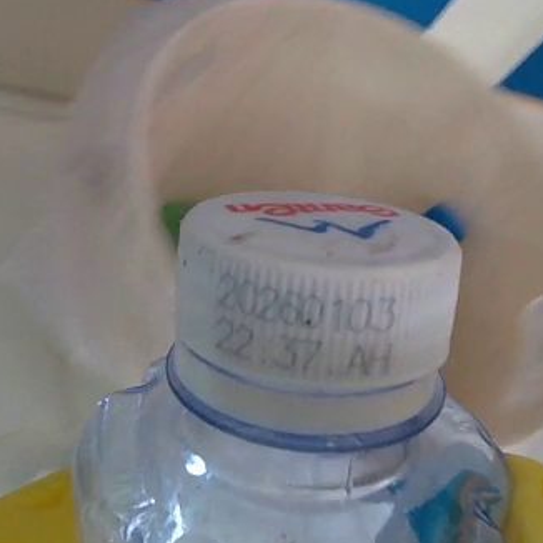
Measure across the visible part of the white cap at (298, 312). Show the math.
Real size: about 3.5 cm
Opposite edges: (176, 299), (449, 329)
Apparent size = sqrt((449 - 176)^2 + (329 - 299)^2) = 275 px
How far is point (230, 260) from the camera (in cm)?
7.6
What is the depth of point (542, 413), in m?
0.305
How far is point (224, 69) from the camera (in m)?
0.372
